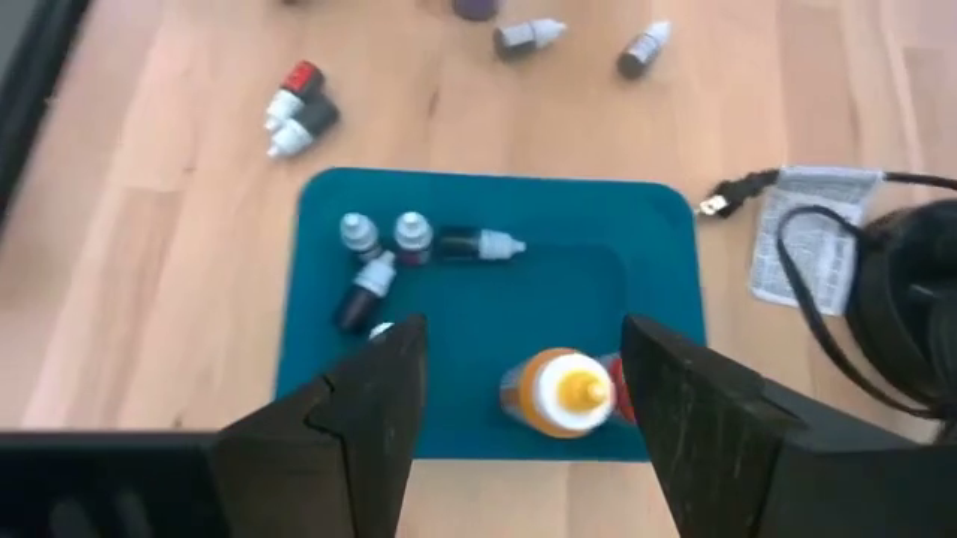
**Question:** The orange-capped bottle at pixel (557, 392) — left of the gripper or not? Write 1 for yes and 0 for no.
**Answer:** 0

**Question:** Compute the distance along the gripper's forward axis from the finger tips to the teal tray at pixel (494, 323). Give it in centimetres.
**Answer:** Approx. 14.9 centimetres.

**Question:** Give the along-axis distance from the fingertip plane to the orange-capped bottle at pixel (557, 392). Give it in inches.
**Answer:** Approx. 2.0 inches.

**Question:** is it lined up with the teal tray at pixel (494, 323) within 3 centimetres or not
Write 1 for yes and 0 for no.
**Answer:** 0

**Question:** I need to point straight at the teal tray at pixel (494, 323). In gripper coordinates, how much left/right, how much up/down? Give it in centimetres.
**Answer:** 0.4 centimetres to the left, then 6.8 centimetres down.

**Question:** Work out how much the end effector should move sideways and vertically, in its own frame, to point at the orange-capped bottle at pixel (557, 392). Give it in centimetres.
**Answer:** 1.6 centimetres to the right, then 4.5 centimetres down.

